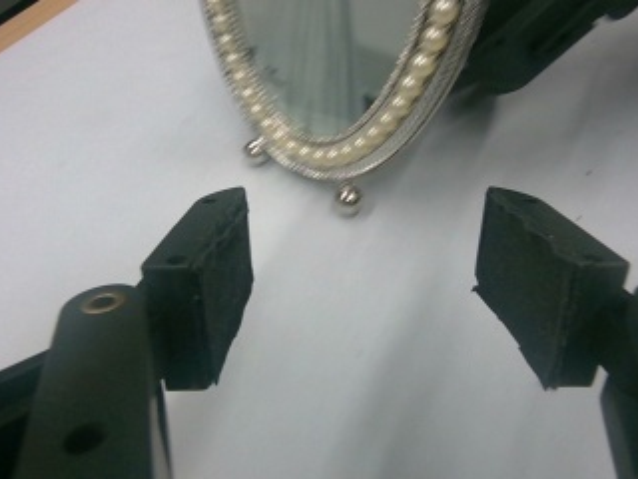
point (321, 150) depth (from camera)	0.176 metres
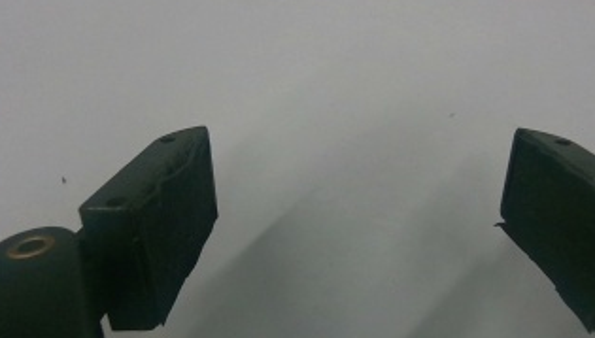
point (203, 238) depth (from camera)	0.097 metres
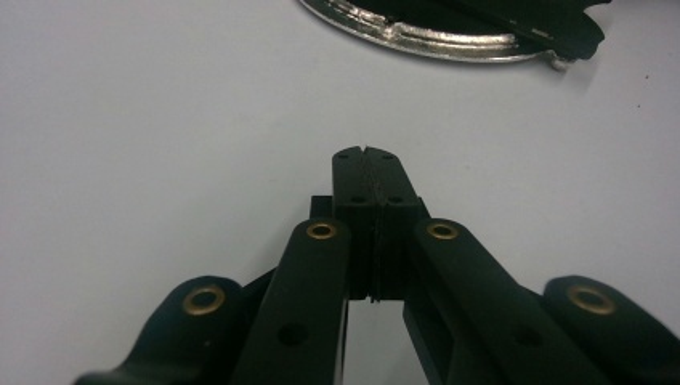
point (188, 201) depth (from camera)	0.139 metres
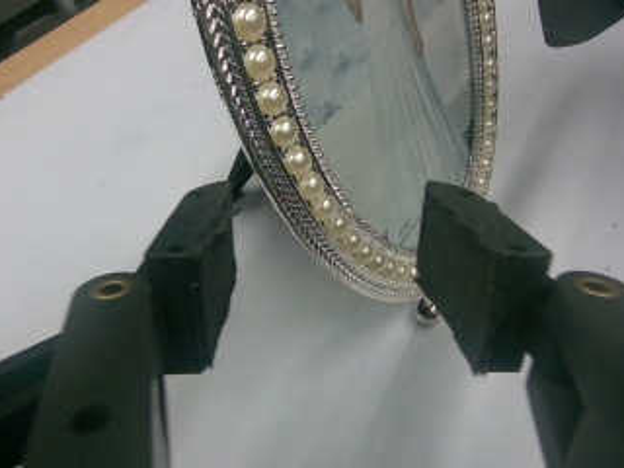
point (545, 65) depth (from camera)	0.266 metres
